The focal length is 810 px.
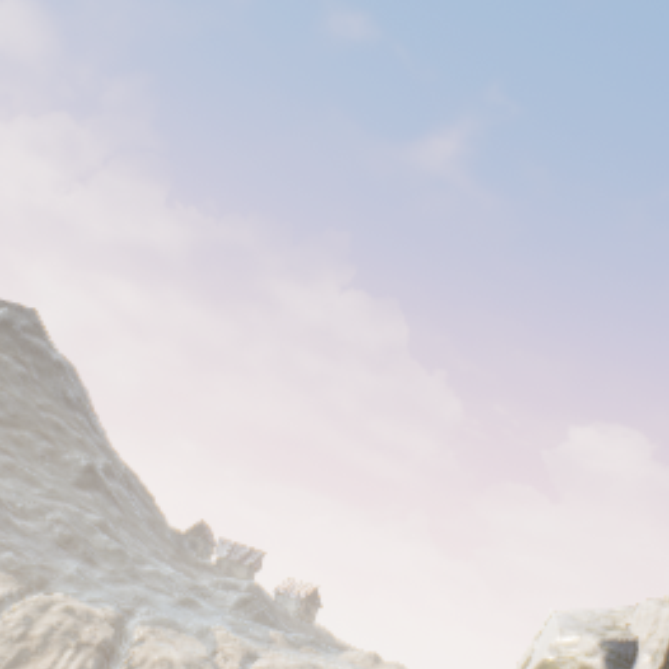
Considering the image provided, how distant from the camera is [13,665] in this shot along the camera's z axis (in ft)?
177

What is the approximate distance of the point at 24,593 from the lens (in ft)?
218

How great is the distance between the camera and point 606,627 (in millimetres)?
35314

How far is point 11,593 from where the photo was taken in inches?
2546

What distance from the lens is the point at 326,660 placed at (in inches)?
3161

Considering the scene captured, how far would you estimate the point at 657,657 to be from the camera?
30281mm

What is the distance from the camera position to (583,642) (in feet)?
111

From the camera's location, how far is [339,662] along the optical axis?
3217 inches

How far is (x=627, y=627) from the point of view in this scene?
116 feet
